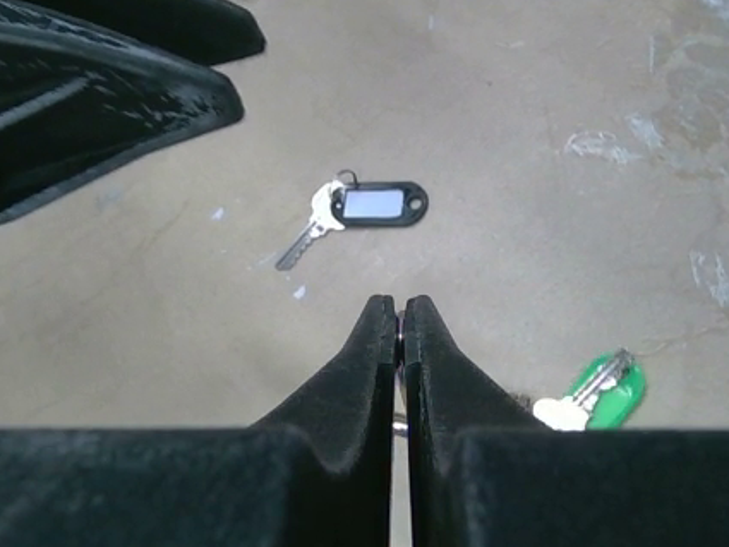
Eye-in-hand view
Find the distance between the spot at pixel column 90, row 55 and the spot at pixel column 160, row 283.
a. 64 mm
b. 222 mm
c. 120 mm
b. 222 mm
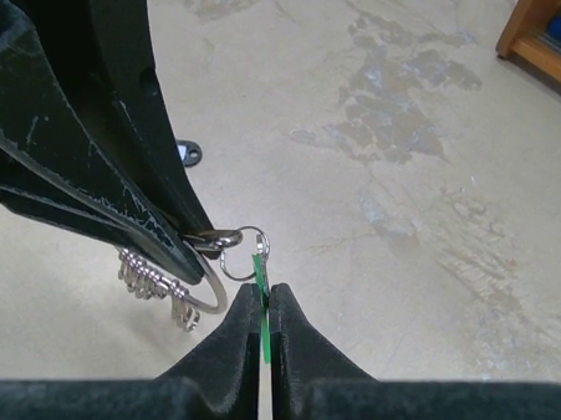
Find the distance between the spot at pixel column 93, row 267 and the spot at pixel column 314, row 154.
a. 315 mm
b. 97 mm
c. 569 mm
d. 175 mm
d. 175 mm
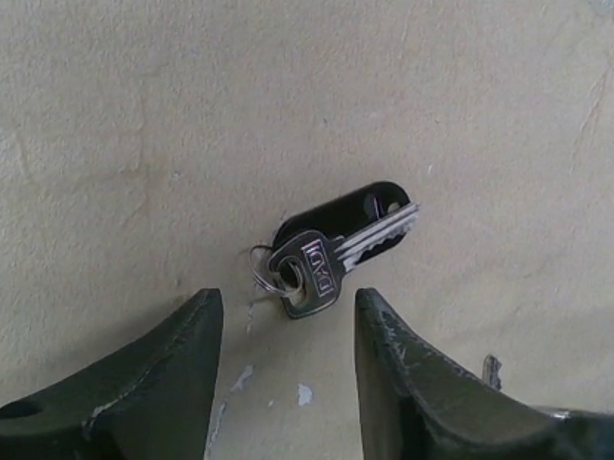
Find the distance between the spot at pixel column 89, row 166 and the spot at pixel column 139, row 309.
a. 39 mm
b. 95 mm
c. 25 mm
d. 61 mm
a. 39 mm
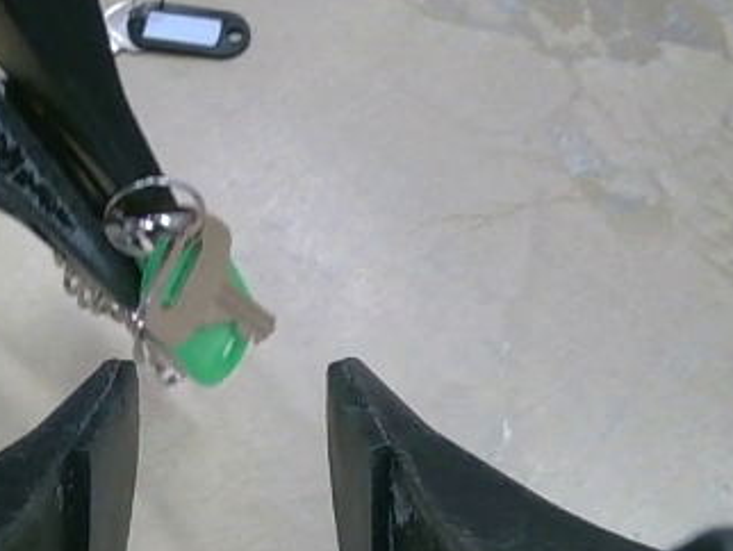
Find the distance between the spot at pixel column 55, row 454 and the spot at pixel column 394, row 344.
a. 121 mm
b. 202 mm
b. 202 mm
